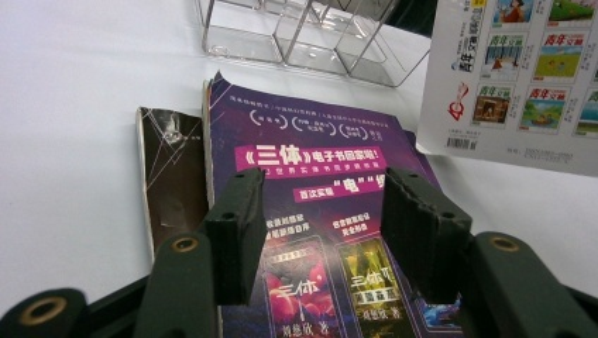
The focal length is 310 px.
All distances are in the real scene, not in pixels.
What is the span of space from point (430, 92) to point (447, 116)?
27 millimetres

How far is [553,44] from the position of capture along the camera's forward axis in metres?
0.238

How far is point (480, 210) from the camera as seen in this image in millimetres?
304

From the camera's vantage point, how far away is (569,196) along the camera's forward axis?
16.06 inches

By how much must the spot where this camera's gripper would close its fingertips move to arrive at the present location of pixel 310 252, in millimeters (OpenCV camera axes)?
(-2, 41, 66)

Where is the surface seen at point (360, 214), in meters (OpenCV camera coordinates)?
(0.043, 0.031, 0.211)

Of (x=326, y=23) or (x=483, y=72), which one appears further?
(x=326, y=23)

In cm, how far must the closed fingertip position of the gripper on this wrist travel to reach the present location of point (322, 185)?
9.9

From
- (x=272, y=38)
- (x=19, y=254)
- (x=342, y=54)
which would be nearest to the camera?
(x=19, y=254)

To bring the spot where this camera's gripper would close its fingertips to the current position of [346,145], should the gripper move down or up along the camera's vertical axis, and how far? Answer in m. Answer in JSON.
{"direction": "up", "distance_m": 0.027}

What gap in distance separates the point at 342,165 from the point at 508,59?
17.0 centimetres

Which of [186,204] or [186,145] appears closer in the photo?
[186,204]

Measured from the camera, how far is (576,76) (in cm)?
23.4

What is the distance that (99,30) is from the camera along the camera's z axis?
0.781ft

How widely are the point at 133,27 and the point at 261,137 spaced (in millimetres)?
156

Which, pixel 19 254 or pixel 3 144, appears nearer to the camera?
pixel 19 254

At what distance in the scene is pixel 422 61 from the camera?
469 millimetres

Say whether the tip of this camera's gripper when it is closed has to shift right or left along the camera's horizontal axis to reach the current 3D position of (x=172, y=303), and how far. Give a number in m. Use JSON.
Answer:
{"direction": "left", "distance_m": 0.031}

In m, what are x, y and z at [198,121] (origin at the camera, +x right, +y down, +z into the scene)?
(-0.071, -0.034, 0.217)

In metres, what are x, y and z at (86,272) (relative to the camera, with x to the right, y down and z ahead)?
(-0.100, 0.049, 0.144)

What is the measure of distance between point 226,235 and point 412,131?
30.6 centimetres

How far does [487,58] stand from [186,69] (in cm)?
25.5

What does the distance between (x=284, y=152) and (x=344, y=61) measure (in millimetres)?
194

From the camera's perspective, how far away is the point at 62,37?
21.9 cm

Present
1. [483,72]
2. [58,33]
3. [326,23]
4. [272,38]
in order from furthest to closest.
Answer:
[326,23] → [272,38] → [483,72] → [58,33]

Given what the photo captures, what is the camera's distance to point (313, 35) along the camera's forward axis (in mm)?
368

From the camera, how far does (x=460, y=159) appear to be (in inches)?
13.65
